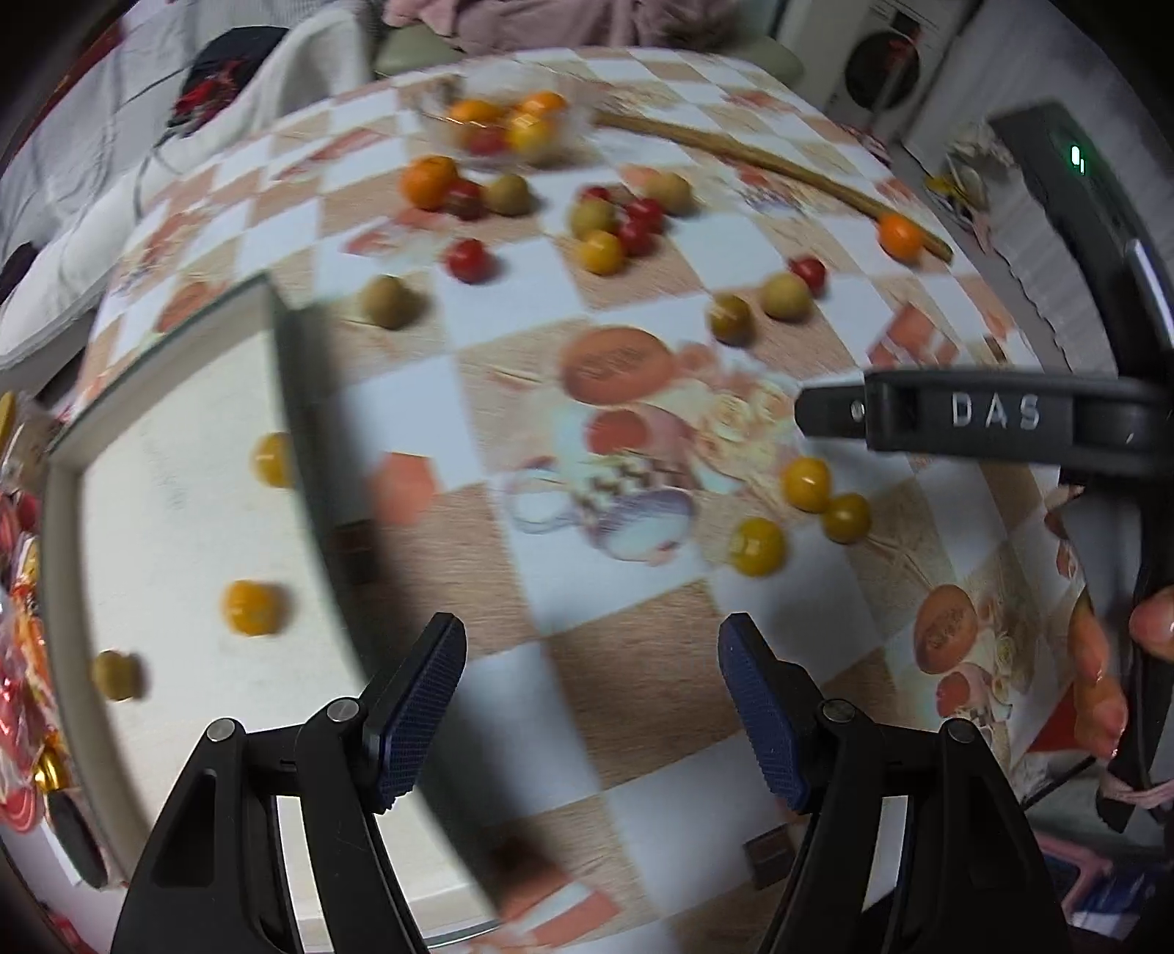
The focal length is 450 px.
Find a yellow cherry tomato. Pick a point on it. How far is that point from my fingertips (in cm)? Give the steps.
Where the fingertips would meet: pixel (590, 619), depth ≈ 13.1 cm
Yellow cherry tomato: pixel (756, 544), depth ≈ 15.5 cm
Forward = object depth − fingertip depth = 15.5 − 13.1 = 2.4 cm
Right of the fingertips ≈ 5.9 cm
Down from the fingertips ≈ -1.9 cm
Straight-line distance = √(forward² + right² + down²) = √(2.4² + 5.9² + (-1.9)²) = 6.6 cm
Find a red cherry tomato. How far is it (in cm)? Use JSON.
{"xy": [467, 260], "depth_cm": 18.7}
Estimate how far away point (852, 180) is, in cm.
28.0
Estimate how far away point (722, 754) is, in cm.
14.6
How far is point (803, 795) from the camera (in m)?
0.058
